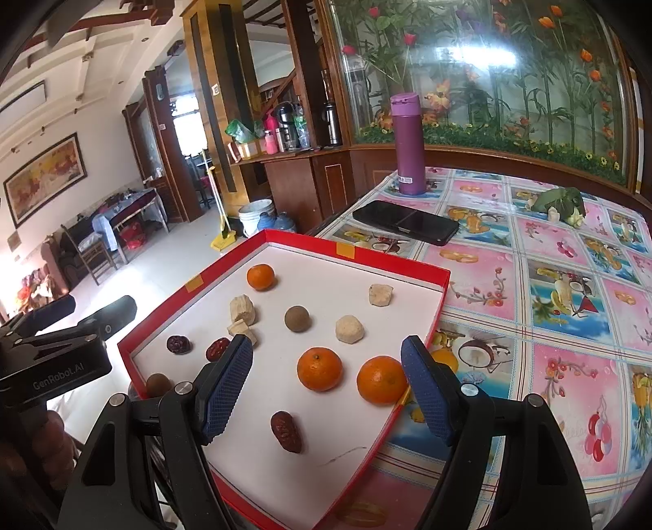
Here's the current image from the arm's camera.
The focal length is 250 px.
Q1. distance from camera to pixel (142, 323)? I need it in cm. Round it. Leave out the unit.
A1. 22

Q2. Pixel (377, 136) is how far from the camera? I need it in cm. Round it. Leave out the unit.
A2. 129

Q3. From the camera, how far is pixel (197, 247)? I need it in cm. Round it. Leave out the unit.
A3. 240

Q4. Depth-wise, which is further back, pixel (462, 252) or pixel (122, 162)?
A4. pixel (122, 162)

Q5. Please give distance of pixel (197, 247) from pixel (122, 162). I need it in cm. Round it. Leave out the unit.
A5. 305

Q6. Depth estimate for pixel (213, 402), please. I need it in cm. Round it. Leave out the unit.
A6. 7

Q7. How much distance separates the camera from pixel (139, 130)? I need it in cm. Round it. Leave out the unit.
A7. 308

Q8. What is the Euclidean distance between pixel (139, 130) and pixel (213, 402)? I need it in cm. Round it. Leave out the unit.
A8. 521

